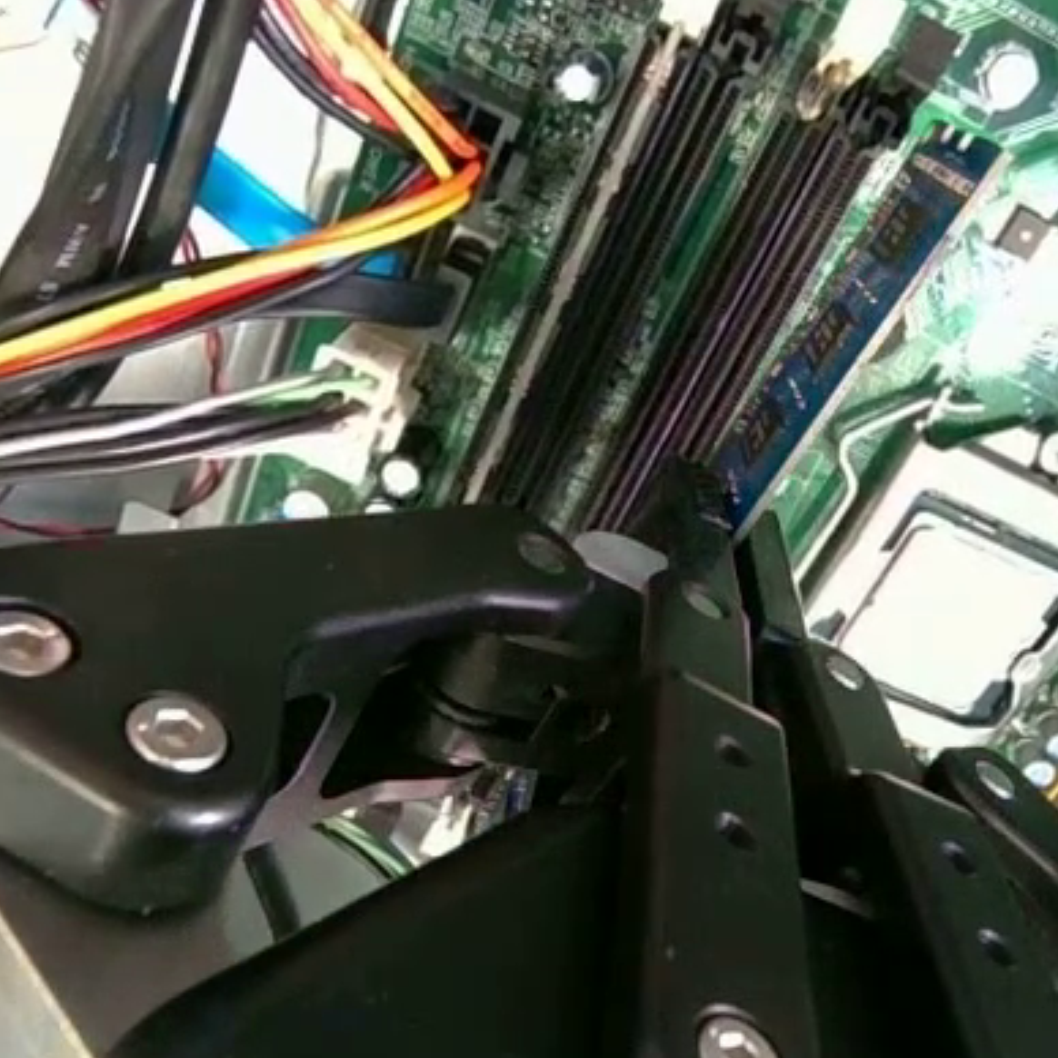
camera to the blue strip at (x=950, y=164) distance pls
around 14.2 centimeters
